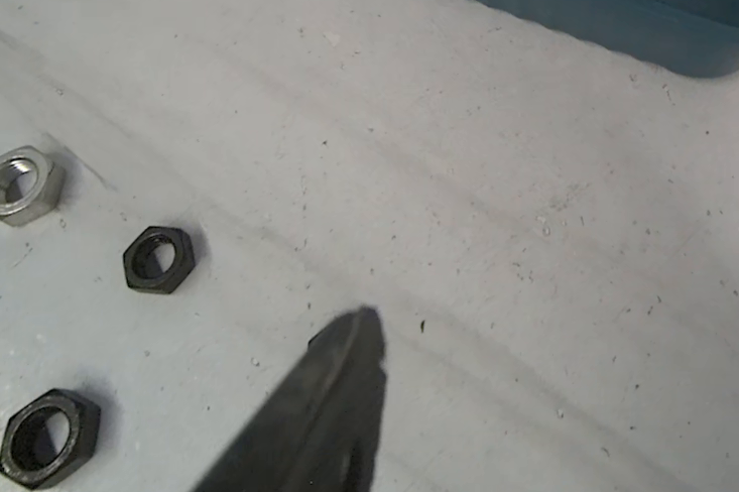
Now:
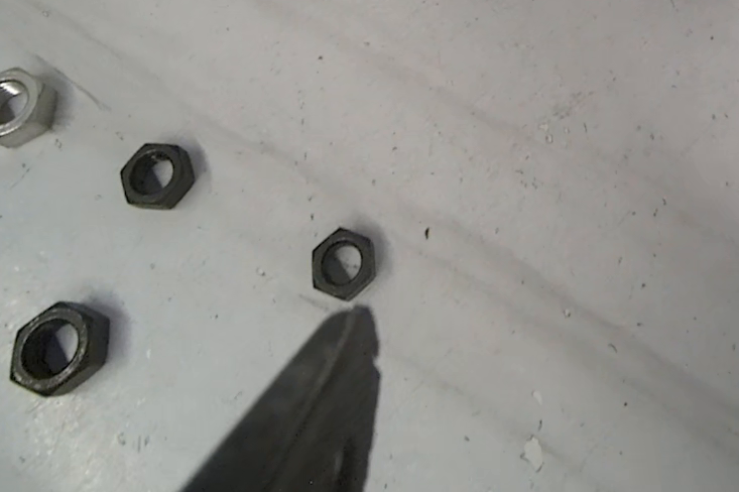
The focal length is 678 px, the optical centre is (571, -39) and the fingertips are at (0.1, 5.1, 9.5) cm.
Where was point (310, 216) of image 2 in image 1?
[307, 305]
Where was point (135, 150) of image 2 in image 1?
[139, 232]
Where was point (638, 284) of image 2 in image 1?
[632, 385]
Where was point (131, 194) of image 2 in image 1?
[132, 277]
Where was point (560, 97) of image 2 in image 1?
[557, 188]
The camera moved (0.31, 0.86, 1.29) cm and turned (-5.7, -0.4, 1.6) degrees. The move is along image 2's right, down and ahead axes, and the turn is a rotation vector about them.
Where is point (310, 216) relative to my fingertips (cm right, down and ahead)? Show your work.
Same point in image 1: (307, 305)
Lens distortion: small, but non-square pixels can throw off triangulation
Depth by eye ≈ 25.6 cm
Right of the camera ≈ -9.8 cm
Down from the camera ≈ 9.0 cm
Offset = (right, down, depth) − fingertips = (-9.8, 9.0, 25.6) − (0.1, 5.1, 9.5) = (-9.9, 3.9, 16.1) cm
Would closing now pinch that exact spot? no
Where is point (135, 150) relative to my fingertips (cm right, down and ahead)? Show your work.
Same point in image 1: (139, 232)
Lens distortion: small, but non-square pixels can throw off triangulation
Depth by eye ≈ 24.8 cm
Right of the camera ≈ -15.9 cm
Down from the camera ≈ 6.5 cm
Offset = (right, down, depth) − fingertips = (-15.9, 6.5, 24.8) − (0.1, 5.1, 9.5) = (-16.0, 1.4, 15.3) cm
Would closing now pinch that exact spot? no
